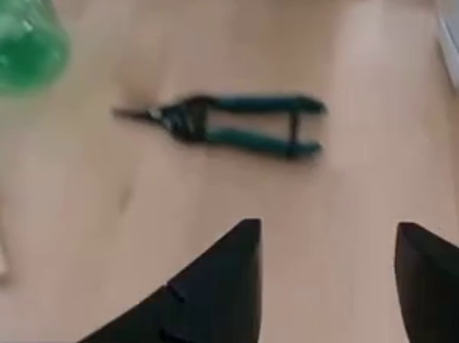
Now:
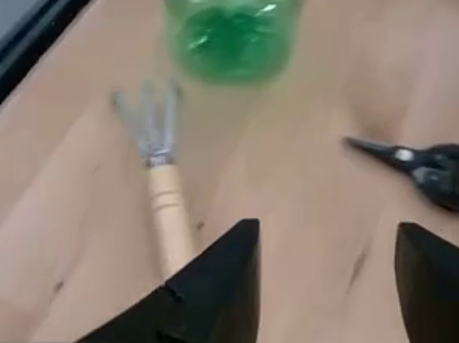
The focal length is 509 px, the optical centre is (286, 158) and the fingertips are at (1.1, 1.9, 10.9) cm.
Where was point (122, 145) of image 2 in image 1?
out of view
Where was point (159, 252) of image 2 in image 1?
out of view
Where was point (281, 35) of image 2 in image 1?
[57, 43]
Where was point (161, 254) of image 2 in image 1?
out of view
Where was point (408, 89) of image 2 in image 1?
[166, 60]
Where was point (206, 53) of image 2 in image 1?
[1, 72]
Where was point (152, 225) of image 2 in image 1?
out of view
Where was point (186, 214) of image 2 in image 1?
out of view
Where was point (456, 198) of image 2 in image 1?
[200, 133]
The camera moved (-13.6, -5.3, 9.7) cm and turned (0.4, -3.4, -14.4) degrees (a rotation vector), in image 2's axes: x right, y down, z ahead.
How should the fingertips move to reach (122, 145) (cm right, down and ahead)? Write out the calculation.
In image 1: out of view, so can't triangulate
Depth by eye ~ 29.8 cm
Right of the camera = (x - centre x) * depth / focal length = (122 - 286) * 29.8 / 509 = -9.6 cm
Down from the camera = (y - centre y) * depth / focal length = (145 - 158) * 29.8 / 509 = -0.8 cm
Offset = (right, down, depth) - fingertips = (-9.6, -0.8, 29.8) - (1.1, 1.9, 10.9) = (-10.7, -2.7, 18.9) cm
Between the fingers? no
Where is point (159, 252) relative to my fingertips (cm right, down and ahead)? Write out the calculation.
In image 1: out of view, so can't triangulate
Depth by eye ~ 26.3 cm
Right of the camera = (x - centre x) * depth / focal length = (159 - 286) * 26.3 / 509 = -6.6 cm
Down from the camera = (y - centre y) * depth / focal length = (252 - 158) * 26.3 / 509 = 4.9 cm
Offset = (right, down, depth) - fingertips = (-6.6, 4.9, 26.3) - (1.1, 1.9, 10.9) = (-7.7, 3.0, 15.4) cm
Between the fingers? no
